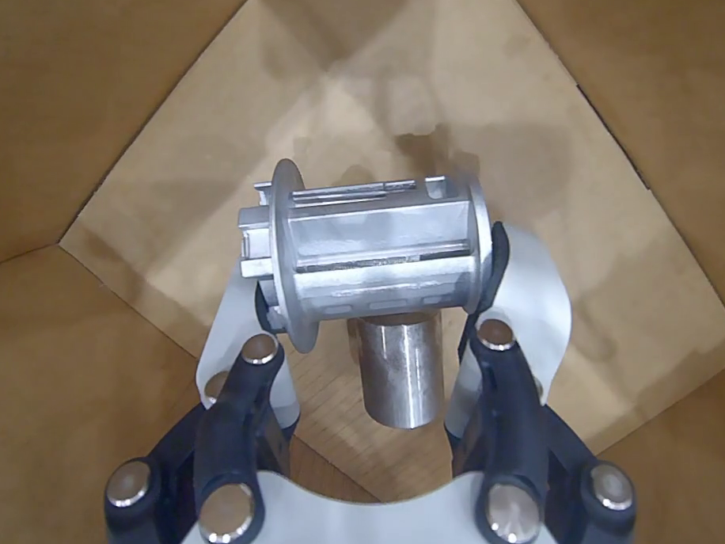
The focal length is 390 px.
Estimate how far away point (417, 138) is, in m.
0.17
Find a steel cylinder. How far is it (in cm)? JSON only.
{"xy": [396, 347], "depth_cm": 14.5}
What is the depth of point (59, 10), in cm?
8.5
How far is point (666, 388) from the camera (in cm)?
20.2
